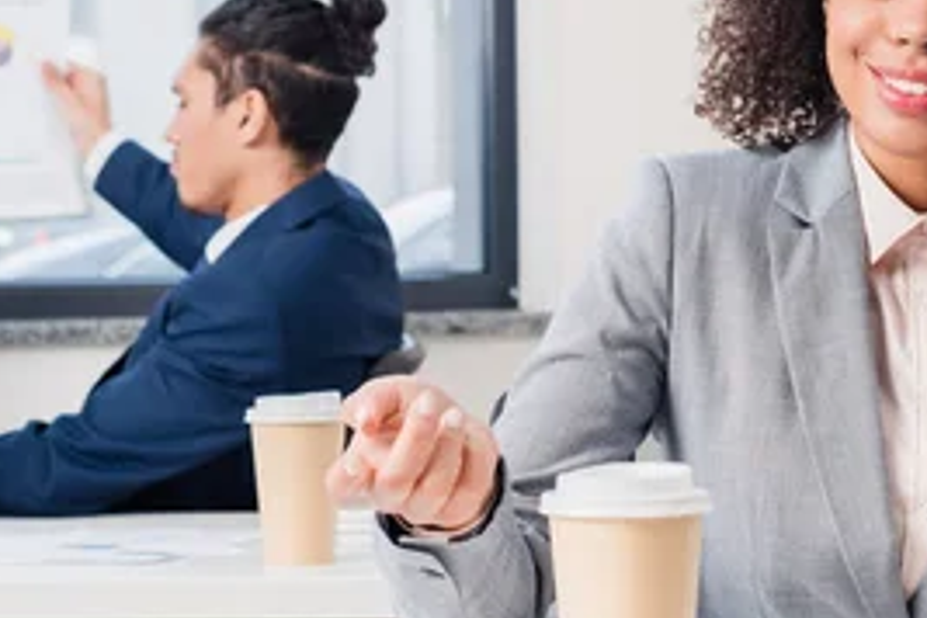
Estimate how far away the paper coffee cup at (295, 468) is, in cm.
232.8
